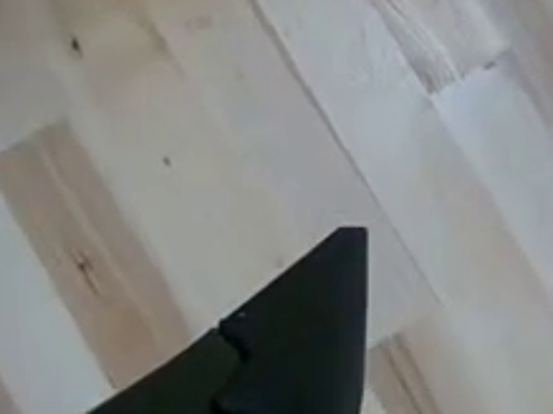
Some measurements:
Ranking the point at x=546, y=384 and the point at x=324, y=309 by depth, the farther comes out as the point at x=546, y=384.
The point at x=415, y=97 lies at roughly 14.1 in from the camera.
The point at x=319, y=294 lies at roughly 3.3 in from the camera.
The depth of the point at x=289, y=130 is 14.2 in.
